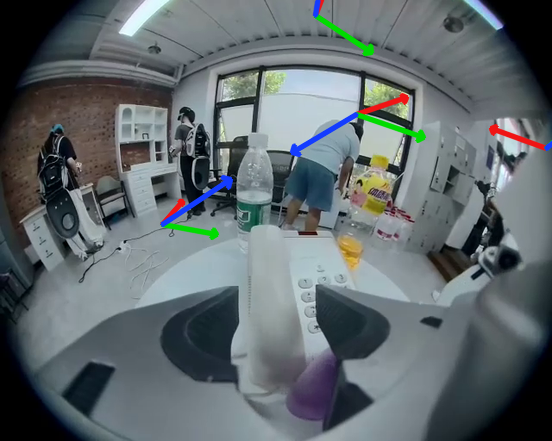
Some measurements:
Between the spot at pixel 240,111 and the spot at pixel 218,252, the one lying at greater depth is the spot at pixel 240,111.
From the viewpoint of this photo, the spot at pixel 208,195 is 260.5 cm away.
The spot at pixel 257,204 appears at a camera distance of 22.0 cm.
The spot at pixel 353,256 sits 25.3 cm from the camera.
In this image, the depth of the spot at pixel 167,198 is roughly 242.6 cm.
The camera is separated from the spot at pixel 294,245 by 22.5 cm.
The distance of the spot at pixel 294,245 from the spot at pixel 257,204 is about 9.6 cm.
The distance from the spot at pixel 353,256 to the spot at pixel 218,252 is 29.2 cm.
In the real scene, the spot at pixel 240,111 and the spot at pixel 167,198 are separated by 244.4 cm, point to point.
